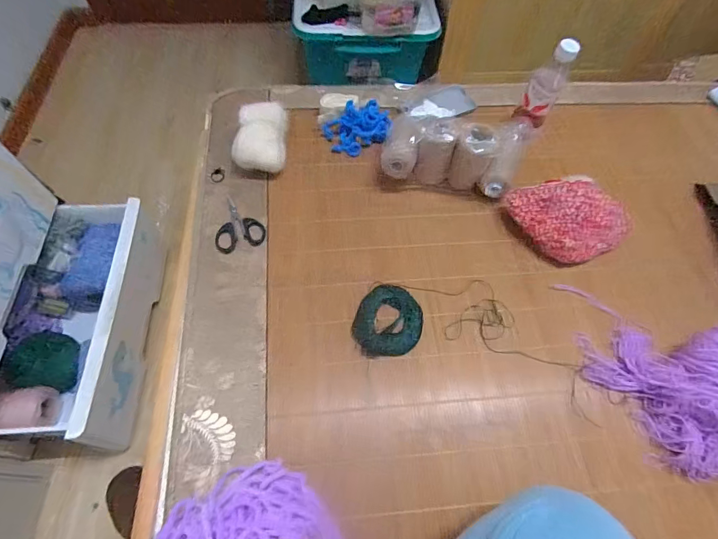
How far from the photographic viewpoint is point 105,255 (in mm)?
1034

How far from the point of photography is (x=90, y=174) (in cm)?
152.3

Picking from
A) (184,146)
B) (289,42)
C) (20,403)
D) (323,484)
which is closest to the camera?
(323,484)

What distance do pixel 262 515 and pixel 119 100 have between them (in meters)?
1.763

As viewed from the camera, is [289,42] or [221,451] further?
[289,42]

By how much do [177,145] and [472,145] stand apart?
1430 millimetres

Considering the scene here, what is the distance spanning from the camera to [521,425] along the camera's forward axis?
0.511 m

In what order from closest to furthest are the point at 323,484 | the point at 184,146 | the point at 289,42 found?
1. the point at 323,484
2. the point at 184,146
3. the point at 289,42

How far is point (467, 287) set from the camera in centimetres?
61.0

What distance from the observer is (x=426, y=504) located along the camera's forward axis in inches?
18.46

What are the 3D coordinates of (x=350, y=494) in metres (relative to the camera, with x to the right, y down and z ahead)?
(-0.010, 0.269, 0.474)

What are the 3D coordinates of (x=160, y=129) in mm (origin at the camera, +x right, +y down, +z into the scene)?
(-822, -580, 1643)

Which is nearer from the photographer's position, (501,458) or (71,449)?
(501,458)

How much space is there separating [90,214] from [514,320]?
106.5 cm

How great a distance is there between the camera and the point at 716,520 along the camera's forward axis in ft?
1.554

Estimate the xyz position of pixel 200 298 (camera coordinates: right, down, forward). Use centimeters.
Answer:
(-22.9, 4.3, 57.5)

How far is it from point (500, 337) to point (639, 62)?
4.754 ft

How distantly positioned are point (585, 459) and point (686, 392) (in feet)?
0.493

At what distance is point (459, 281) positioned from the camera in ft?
2.022

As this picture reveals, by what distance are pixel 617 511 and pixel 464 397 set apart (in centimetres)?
21.3

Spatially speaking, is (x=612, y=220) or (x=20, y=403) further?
(x=20, y=403)

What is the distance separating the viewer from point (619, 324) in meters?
0.576

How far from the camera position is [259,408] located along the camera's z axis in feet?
1.687
